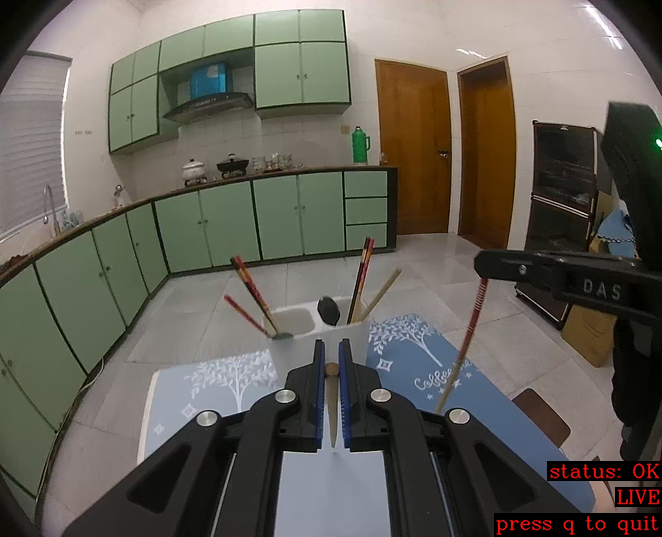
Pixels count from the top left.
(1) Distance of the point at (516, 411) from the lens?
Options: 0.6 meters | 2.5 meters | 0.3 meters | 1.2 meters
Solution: 0.3 meters
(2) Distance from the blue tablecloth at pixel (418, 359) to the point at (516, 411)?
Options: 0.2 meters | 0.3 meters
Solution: 0.2 meters
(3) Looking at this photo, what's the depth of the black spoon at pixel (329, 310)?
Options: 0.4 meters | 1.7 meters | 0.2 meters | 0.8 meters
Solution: 0.4 meters
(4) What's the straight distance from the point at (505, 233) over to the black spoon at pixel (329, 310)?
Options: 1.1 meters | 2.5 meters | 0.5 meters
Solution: 2.5 meters
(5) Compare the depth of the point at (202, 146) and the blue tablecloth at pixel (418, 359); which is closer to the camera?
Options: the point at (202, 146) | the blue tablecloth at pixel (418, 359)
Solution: the blue tablecloth at pixel (418, 359)
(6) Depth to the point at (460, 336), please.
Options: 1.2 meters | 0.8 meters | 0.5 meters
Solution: 1.2 meters
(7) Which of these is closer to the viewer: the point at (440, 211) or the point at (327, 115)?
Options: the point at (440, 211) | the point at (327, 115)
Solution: the point at (327, 115)
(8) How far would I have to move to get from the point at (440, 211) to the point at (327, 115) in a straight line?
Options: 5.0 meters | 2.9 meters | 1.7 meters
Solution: 1.7 meters
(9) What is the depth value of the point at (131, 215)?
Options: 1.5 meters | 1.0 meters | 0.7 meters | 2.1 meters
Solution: 1.5 meters
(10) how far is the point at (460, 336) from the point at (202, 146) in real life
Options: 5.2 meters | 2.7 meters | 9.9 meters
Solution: 2.7 meters
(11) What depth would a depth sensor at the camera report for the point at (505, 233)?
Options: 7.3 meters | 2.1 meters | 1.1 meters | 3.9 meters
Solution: 2.1 meters
